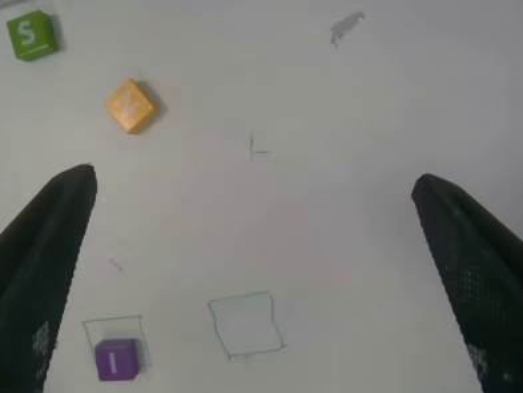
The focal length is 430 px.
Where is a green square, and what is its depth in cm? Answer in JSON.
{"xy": [29, 27], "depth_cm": 32.9}
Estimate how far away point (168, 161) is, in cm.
33.8
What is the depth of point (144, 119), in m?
0.322
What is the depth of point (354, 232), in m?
0.318
